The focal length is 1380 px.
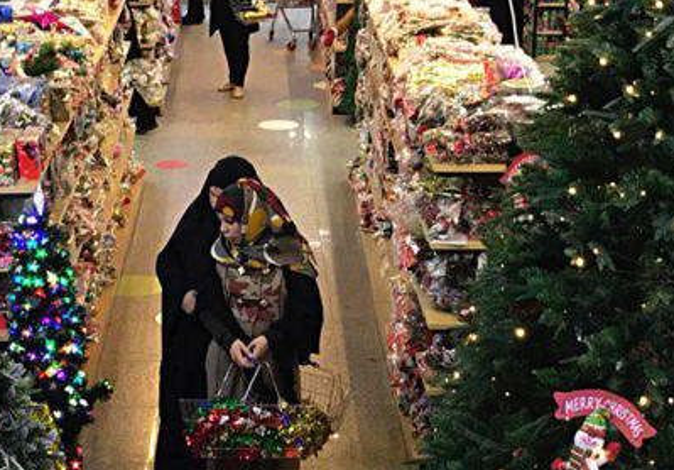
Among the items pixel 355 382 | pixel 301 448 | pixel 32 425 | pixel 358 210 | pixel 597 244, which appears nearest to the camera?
pixel 597 244

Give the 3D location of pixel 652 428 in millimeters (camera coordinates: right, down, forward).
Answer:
(723, 443, 3153)

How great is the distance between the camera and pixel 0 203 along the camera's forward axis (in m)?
5.89

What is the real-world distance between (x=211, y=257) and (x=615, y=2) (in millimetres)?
2300

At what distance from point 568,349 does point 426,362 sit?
2.44 metres

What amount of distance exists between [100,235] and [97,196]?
0.23 meters

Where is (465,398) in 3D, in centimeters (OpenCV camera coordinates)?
(33, 42, 355)

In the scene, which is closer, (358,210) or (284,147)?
(358,210)

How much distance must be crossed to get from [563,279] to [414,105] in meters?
2.72

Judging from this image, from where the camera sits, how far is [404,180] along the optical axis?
615cm

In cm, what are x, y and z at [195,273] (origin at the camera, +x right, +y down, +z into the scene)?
(-54, 15, 524)

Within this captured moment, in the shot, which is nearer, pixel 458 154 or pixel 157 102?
pixel 458 154

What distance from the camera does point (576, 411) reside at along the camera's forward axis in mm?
3205

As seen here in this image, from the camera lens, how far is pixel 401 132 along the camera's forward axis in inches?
254

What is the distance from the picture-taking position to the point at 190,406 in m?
4.91

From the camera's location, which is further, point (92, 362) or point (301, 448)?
point (92, 362)

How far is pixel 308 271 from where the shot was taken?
525cm

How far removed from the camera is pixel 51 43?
670 centimetres

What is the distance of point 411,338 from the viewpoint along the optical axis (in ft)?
19.7

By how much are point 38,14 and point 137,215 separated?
1959 millimetres

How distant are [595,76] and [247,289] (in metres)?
2.13

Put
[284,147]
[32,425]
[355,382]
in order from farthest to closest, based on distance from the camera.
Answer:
[284,147], [355,382], [32,425]

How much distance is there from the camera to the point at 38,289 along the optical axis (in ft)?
16.7
